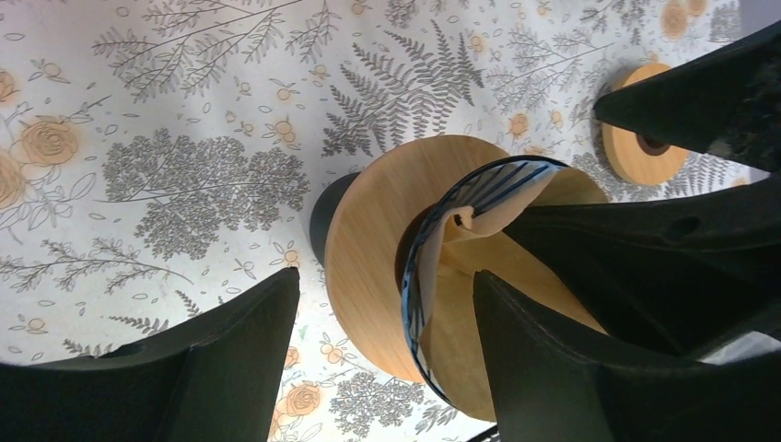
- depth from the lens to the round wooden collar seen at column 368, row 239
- 17.2cm.
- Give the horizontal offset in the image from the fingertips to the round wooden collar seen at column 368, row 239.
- Left by 0.8cm.
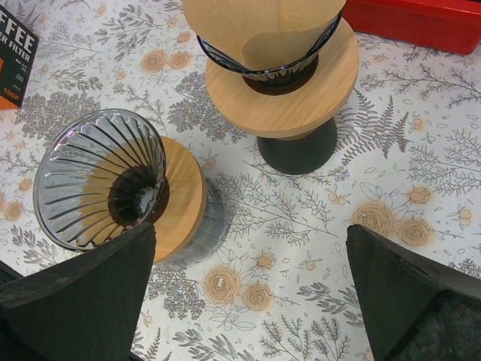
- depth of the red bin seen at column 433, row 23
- 34.6cm.
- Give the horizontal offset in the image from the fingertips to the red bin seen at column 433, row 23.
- Right by 18.8cm.
